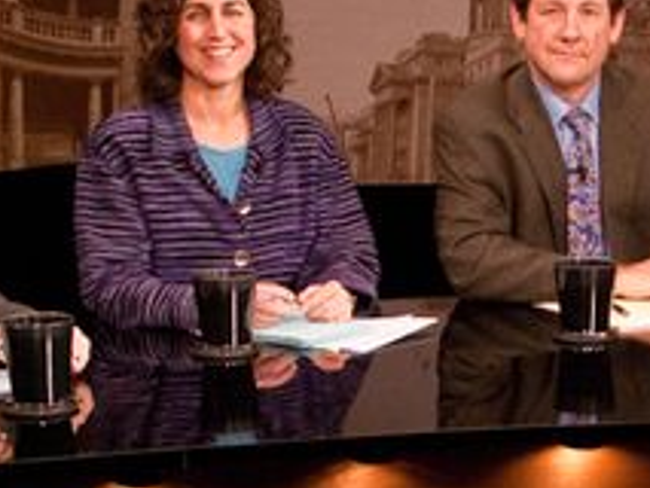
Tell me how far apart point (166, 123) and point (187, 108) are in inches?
3.2

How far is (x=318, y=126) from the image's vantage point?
13.5 ft

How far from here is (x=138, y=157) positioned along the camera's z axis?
12.9 ft

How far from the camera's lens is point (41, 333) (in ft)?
9.18

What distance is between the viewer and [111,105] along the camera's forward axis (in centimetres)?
574

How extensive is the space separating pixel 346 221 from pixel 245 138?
24 centimetres

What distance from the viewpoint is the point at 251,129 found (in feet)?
13.2

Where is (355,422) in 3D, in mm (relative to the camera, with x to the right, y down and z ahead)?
(38, 224, 2768)

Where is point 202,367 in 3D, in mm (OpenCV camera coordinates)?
(-170, 175, 3147)

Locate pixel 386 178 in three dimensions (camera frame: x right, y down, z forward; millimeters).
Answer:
(165, -176, 5926)

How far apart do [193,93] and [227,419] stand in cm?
130

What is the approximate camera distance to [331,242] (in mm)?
4037

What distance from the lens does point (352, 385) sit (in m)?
3.00

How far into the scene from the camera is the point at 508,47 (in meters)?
5.97

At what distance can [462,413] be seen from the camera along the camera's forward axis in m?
2.82

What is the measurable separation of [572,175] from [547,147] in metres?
0.07

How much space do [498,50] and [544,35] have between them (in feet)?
6.36
